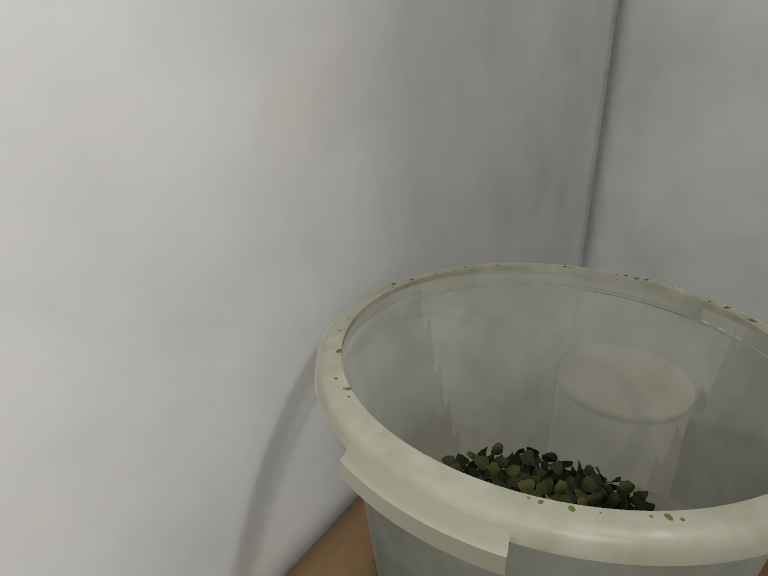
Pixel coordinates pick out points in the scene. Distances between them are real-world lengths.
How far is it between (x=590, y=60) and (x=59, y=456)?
4.128 ft

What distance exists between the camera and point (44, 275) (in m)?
0.36

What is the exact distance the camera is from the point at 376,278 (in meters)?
0.70

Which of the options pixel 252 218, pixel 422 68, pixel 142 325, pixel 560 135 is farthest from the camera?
pixel 560 135

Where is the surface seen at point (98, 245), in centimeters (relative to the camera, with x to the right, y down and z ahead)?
(-18.6, -2.8, 38.4)

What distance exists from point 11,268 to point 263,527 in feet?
1.25

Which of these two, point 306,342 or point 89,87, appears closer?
point 89,87

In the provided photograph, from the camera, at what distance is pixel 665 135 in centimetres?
141.1

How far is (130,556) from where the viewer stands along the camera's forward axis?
463mm

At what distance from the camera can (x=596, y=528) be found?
34.3 centimetres

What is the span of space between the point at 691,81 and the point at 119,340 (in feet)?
4.54

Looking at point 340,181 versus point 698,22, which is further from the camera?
point 698,22

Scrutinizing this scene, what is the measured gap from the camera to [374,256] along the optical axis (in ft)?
2.23

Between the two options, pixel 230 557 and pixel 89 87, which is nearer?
pixel 89 87

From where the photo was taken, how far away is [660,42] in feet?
4.43

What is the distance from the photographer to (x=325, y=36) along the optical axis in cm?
52.9

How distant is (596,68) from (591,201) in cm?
35.6

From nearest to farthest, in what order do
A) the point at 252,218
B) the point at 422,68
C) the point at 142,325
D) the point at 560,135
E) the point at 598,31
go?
the point at 142,325 → the point at 252,218 → the point at 422,68 → the point at 560,135 → the point at 598,31

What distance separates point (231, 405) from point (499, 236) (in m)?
0.63

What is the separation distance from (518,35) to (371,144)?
1.397 feet

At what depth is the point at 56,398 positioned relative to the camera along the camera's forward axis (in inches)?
15.01

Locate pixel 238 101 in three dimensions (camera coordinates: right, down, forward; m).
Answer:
(-0.113, -0.145, 0.459)

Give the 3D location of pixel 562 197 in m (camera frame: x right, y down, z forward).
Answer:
(0.398, -0.202, 1.316)
